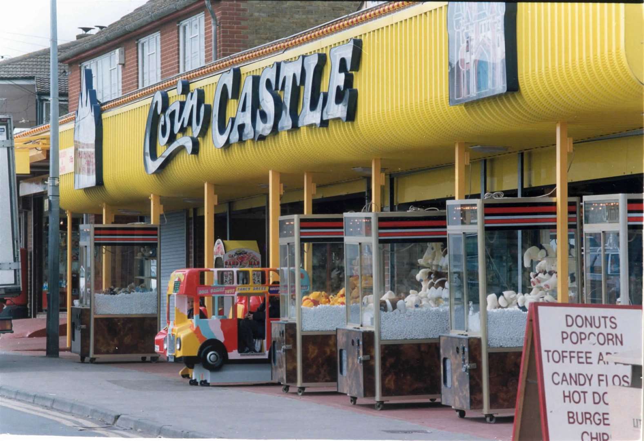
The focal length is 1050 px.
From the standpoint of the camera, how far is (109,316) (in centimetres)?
2073

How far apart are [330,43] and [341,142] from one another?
1.42 m

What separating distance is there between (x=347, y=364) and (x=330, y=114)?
347cm

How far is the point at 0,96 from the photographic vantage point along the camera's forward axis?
123ft

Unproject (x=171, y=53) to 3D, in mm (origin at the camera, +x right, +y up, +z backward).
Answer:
(-3640, 4039, -25312)

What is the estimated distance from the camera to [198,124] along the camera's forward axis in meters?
18.2

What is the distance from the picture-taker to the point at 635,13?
952 cm

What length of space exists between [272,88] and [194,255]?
399 inches

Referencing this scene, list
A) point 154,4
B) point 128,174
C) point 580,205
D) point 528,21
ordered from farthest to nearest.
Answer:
point 154,4 > point 128,174 > point 580,205 > point 528,21

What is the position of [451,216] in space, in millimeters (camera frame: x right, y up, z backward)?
(1536, 51, -12398)

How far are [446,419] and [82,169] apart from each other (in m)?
13.3

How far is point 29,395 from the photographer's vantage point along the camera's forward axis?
592 inches

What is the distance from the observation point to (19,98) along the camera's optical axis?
37.6m

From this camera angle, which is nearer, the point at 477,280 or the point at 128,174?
the point at 477,280

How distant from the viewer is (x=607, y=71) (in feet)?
32.3

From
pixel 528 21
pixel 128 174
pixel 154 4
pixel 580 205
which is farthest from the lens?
pixel 154 4

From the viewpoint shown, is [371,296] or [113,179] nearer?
[371,296]

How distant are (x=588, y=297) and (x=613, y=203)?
1.13 m

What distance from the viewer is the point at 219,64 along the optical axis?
1805 centimetres

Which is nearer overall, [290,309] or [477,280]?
[477,280]

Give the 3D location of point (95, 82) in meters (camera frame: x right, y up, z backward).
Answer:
(-6.43, 3.91, -29.73)

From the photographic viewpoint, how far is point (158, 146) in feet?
65.1

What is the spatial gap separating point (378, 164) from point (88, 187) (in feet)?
32.9
